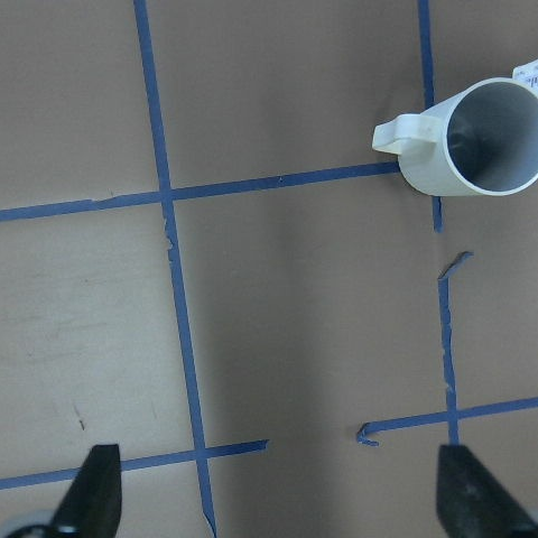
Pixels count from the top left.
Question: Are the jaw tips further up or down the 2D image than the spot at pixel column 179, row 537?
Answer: up

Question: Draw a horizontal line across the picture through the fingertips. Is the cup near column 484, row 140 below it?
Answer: no

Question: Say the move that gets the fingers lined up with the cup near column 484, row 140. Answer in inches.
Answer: 7.8 inches to the right, 5.4 inches up

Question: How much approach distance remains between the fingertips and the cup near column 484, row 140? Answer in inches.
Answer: ~11.9 inches

